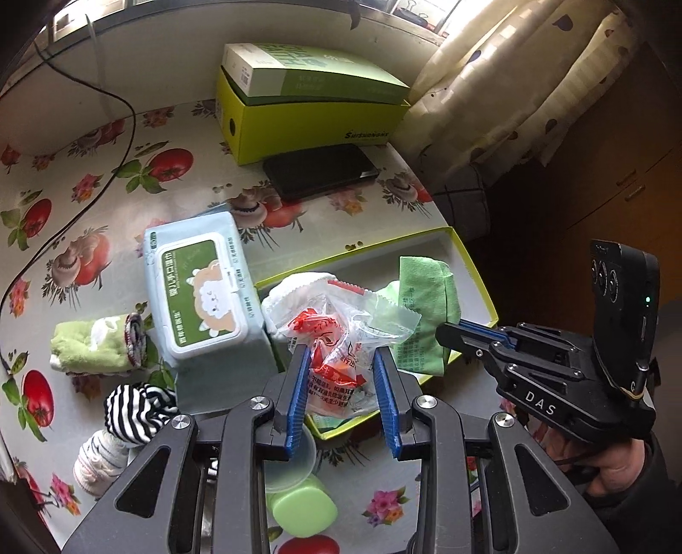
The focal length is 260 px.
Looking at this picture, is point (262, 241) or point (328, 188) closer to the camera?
point (262, 241)

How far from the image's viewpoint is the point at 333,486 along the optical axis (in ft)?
0.693

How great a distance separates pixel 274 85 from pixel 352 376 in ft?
0.945

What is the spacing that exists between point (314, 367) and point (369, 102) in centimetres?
36.0

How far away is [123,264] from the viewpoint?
0.216 metres

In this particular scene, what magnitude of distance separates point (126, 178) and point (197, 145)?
11.5 centimetres

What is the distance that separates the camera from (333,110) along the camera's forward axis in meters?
0.293

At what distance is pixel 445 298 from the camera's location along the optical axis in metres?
0.181

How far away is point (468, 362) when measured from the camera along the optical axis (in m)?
0.318

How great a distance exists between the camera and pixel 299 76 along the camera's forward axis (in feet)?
0.722

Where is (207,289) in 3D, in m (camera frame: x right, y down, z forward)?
(-0.100, 0.003, 0.180)

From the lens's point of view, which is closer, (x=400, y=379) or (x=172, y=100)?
(x=400, y=379)

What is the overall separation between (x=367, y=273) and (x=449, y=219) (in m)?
0.476

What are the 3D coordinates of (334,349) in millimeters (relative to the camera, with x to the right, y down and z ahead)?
(-2, 28, 115)

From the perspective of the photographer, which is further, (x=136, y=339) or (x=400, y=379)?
(x=136, y=339)

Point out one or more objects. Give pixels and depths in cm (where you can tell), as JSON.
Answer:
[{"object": "white sock", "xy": [98, 460]}, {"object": "yellow-green shallow box", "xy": [478, 277], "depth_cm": 33.5}, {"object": "striped sock", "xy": [137, 405], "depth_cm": 14.5}, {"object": "green towel roll", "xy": [94, 345]}, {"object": "green jar", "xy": [303, 507], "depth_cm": 14.7}, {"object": "wet-wipe pack", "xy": [200, 298], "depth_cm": 17.6}]

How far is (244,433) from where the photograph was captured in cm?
6.3

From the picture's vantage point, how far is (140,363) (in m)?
0.180
